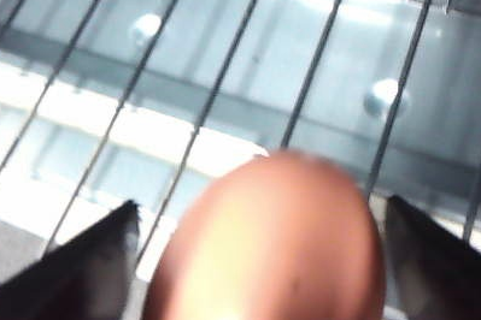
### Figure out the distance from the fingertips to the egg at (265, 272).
1.0in

